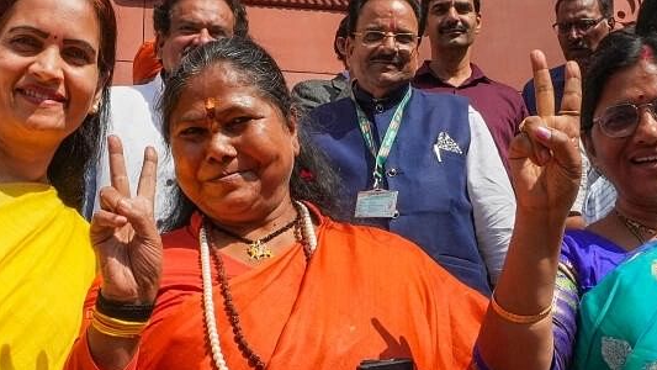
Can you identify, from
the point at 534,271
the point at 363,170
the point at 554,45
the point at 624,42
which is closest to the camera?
the point at 534,271

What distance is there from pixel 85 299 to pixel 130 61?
3854 millimetres

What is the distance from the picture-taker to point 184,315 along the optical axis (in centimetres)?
172

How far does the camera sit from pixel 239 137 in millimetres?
1881

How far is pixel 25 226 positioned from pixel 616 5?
4662mm

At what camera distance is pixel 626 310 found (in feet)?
6.02

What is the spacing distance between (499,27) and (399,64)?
2.64m

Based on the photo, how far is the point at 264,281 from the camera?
1789mm

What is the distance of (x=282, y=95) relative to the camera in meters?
1.99

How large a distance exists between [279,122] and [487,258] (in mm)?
1163

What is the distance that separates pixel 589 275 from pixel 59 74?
1050 millimetres

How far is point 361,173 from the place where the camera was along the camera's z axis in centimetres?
300

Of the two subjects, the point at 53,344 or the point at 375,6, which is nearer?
the point at 53,344

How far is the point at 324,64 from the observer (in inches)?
228

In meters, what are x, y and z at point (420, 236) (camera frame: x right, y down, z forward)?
(0.25, 0.14, 2.84)

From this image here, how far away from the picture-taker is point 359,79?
127 inches

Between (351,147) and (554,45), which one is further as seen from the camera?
(554,45)

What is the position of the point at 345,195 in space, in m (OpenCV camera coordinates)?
(0.04, 0.02, 2.38)

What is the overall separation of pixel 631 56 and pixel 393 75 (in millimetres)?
1206

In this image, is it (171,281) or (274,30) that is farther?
(274,30)

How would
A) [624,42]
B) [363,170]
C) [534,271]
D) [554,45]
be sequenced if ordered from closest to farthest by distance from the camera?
1. [534,271]
2. [624,42]
3. [363,170]
4. [554,45]

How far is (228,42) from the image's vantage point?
2.01m

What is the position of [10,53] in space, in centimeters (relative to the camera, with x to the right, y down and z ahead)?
(-60, -25, 185)
